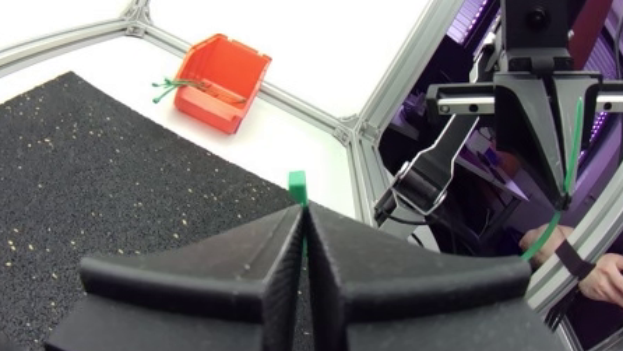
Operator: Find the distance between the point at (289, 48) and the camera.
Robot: 0.771 metres
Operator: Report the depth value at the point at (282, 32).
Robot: 0.751 metres
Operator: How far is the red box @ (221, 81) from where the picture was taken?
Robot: 0.702 metres
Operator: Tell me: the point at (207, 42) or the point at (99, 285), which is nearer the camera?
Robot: the point at (99, 285)
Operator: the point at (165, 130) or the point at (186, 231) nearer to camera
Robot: the point at (186, 231)
